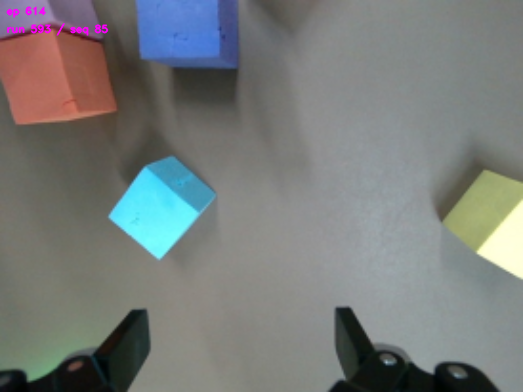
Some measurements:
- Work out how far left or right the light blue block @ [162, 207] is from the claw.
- left by 7.1cm
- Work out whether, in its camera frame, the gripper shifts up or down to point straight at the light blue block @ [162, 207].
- up
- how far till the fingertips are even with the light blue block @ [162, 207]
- 10.2cm
